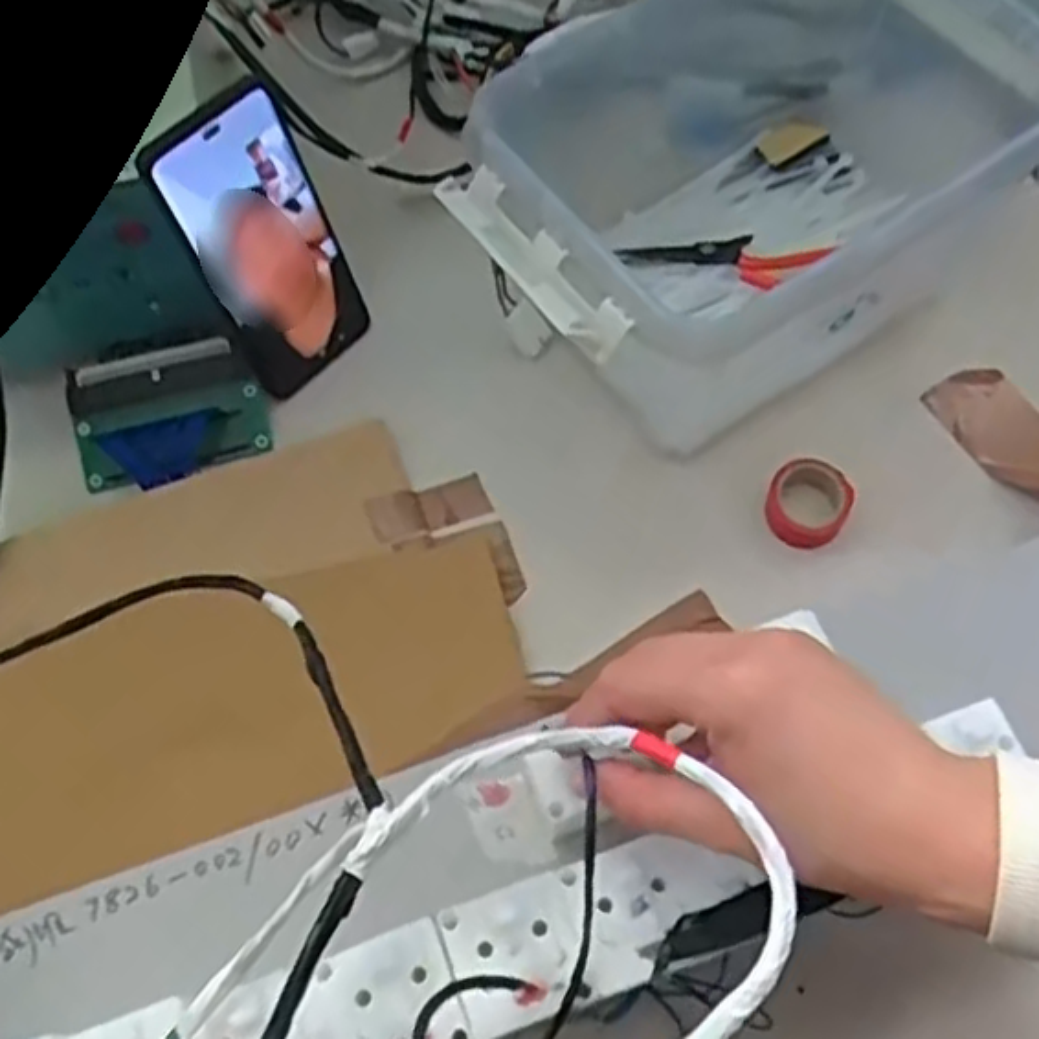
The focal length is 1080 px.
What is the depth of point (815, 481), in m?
0.567
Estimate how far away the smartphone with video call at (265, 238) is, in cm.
57.6
